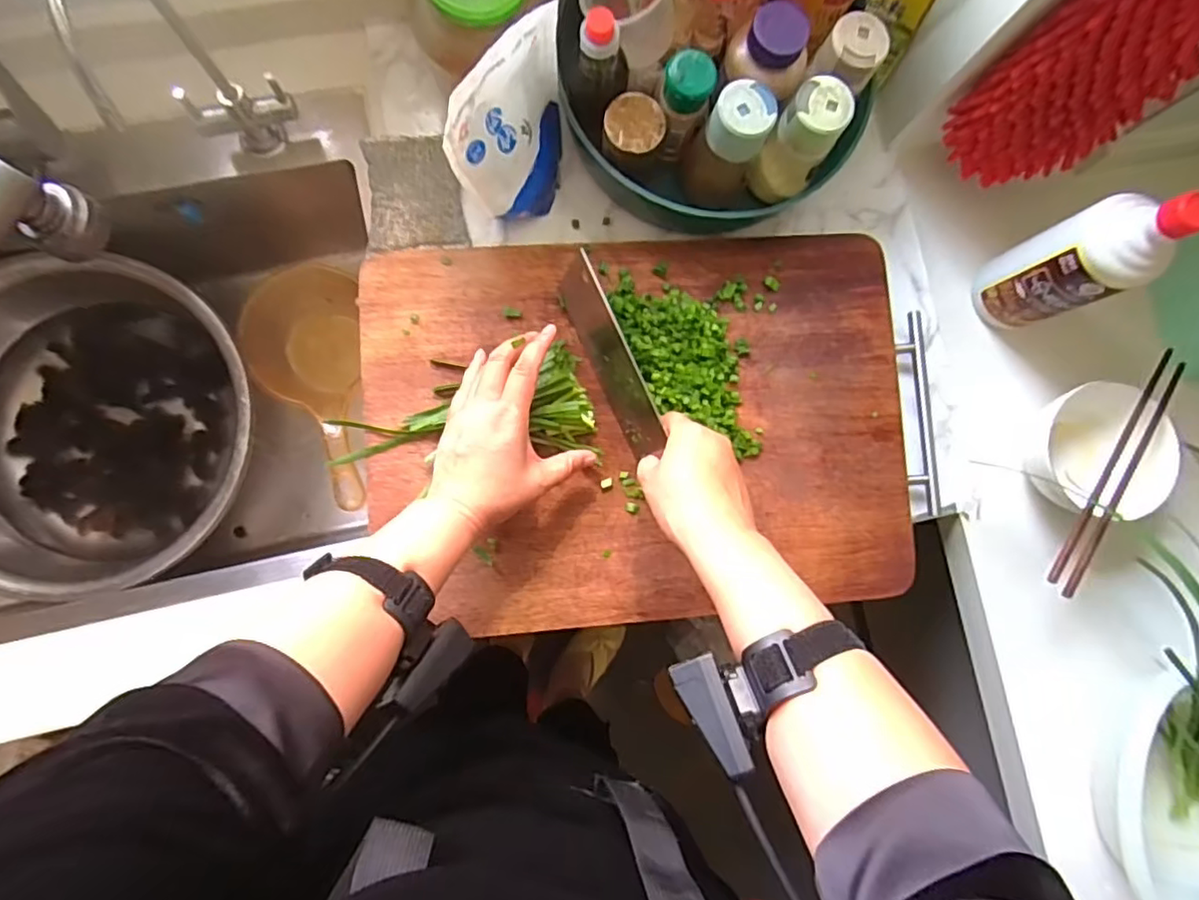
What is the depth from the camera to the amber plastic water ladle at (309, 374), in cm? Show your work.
Opposite edges: (333, 266), (339, 507)
Physical span across the view ≈ 28.1 cm
Span in the image = √((339 - 333)² + (507 - 266)²) = 241 px
Focal length ≈ 620 px
Depth = focal length · physical span / span in the image = 620 · 28.1 / 241 = 72.3 cm
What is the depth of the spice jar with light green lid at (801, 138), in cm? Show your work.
Opposite edges: (842, 80), (759, 199)
Physical span across the view ≈ 12.5 cm
Span in the image = √((842 - 759)² + (199 - 80)²) = 145 px
Depth = focal length · physical span / span in the image = 620 · 12.5 / 145 = 53.4 cm
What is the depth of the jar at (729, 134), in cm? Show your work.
Opposite edges: (757, 81), (694, 203)
Physical span across the view ≈ 11.9 cm
Span in the image = √((757 - 694)² + (203 - 81)²) = 137 px
Depth = focal length · physical span / span in the image = 620 · 11.9 / 137 = 53.9 cm
